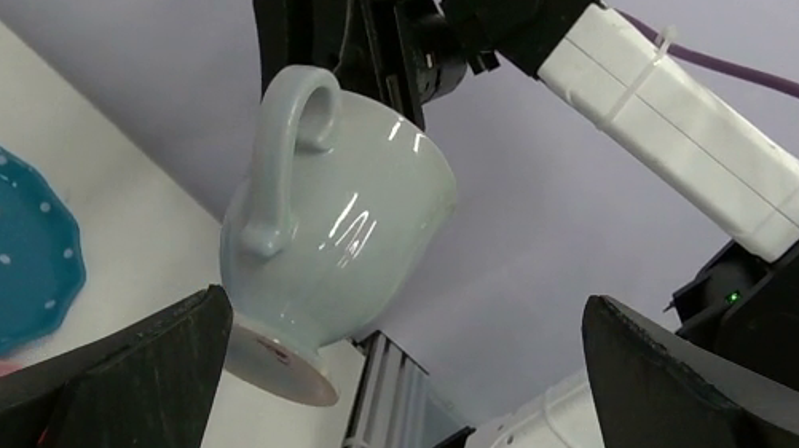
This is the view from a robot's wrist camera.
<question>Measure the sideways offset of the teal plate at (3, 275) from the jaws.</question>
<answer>Left: 28.8 cm.</answer>
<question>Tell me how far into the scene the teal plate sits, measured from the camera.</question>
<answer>About 42.4 cm.</answer>
